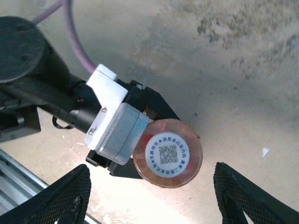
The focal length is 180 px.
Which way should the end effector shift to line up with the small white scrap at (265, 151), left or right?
Relative to the gripper, the small white scrap at (265, 151) is on the right.

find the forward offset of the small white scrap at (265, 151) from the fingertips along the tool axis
For the fingertips to be even with the small white scrap at (265, 151), the arm must advance 6 in.

